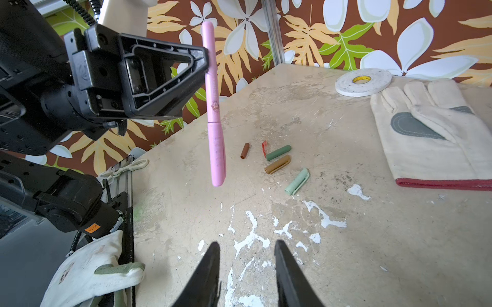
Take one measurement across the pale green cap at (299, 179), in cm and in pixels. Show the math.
Physical size ~ 5.7 cm
Edges: (287, 194), (308, 170)
Size in pixels = sqrt((308 - 287)**2 + (194 - 170)**2) = 32 px
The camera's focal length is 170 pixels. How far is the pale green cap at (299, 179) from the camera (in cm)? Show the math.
Distance = focal length * physical size / size in pixels = 170 * 5.7 / 32 = 30.3 cm
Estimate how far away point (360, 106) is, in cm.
40.0
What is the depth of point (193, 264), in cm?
28.5
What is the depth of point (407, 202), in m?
0.24
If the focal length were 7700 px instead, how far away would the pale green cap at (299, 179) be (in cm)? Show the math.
Distance = focal length * physical size / size in pixels = 7700 * 5.7 / 32 = 1371.6 cm
